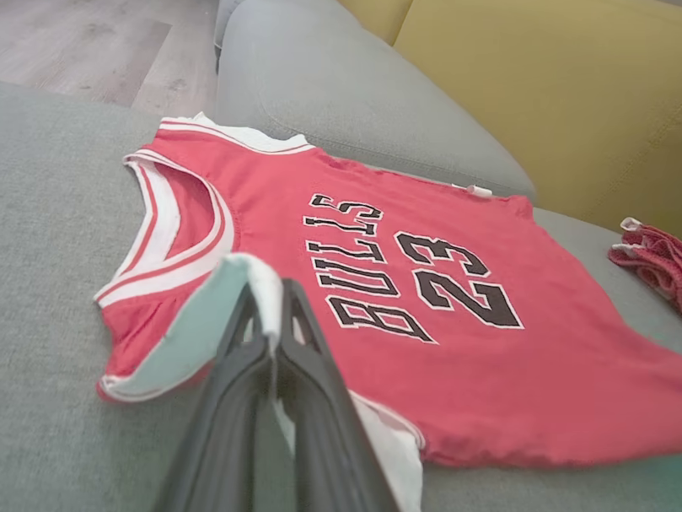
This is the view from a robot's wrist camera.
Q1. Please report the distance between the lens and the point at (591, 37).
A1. 85.6 cm.

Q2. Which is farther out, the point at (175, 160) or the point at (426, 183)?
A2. The point at (426, 183).

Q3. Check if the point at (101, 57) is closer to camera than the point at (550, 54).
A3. No.

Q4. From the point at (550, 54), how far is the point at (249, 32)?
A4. 69.2 cm.

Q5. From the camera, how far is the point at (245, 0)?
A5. 141.7 cm.

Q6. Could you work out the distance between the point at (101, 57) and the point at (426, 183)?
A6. 148.5 cm.

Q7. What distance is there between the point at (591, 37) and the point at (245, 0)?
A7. 109.9 cm.

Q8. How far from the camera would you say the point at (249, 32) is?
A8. 103.5 cm.

